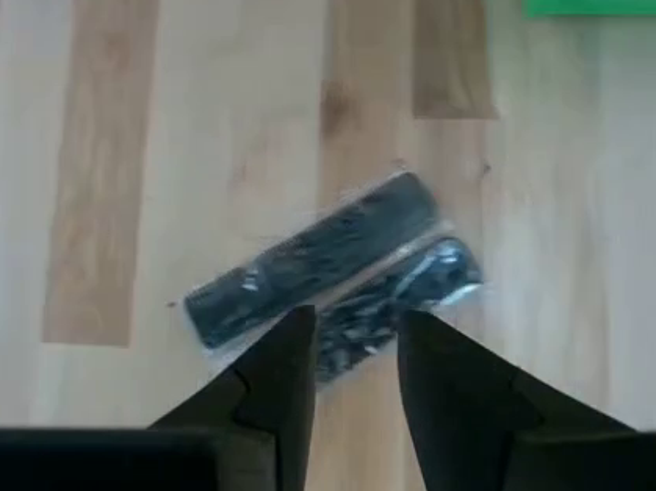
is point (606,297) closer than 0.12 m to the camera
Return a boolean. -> false
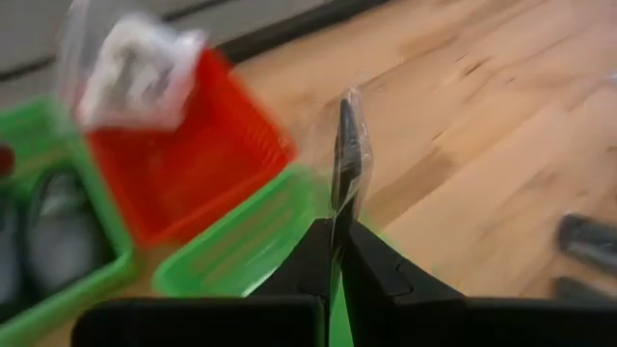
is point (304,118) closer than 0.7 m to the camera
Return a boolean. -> true
